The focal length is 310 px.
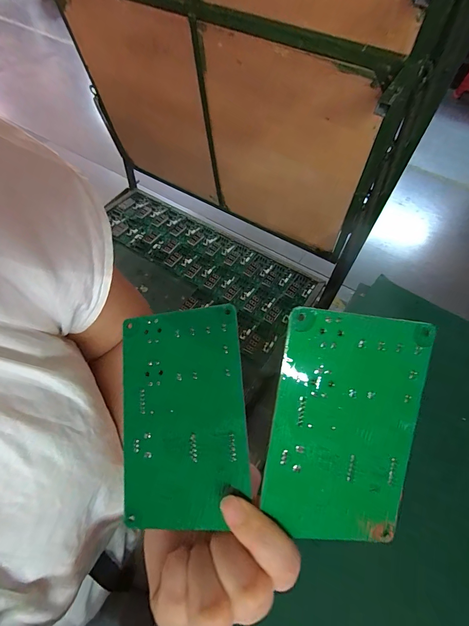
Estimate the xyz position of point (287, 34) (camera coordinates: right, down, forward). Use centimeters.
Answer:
(8.9, -46.9, 52.9)

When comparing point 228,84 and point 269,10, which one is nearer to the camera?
point 269,10

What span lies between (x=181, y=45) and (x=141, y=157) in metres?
0.46

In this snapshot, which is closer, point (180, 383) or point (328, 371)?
point (328, 371)

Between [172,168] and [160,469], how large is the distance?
1.04m

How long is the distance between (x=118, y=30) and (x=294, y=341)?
929 millimetres

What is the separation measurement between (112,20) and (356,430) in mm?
969

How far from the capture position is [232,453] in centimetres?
17.2

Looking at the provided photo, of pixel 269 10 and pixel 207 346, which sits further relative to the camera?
pixel 269 10

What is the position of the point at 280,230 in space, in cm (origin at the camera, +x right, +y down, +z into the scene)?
(14.2, -25.4, 96.7)

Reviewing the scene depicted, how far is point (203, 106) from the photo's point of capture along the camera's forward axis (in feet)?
2.53

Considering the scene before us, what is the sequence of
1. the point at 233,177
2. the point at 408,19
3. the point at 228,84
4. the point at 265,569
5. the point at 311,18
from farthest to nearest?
the point at 233,177
the point at 228,84
the point at 311,18
the point at 408,19
the point at 265,569

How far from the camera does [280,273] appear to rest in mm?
1062

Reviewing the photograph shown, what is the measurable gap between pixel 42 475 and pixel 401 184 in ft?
8.02

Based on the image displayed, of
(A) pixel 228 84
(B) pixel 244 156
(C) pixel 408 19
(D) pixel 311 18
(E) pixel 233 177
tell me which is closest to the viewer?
(C) pixel 408 19

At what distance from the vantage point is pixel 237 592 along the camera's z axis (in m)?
0.15

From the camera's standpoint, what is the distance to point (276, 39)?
0.55 meters

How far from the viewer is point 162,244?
3.652 feet

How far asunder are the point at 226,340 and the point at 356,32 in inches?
23.76

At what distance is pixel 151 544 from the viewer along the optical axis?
0.653 feet

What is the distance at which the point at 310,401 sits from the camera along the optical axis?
15.9cm

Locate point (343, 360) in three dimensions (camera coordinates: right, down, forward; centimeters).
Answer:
(5.4, 2.4, 15.7)

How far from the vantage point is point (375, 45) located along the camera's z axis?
501mm
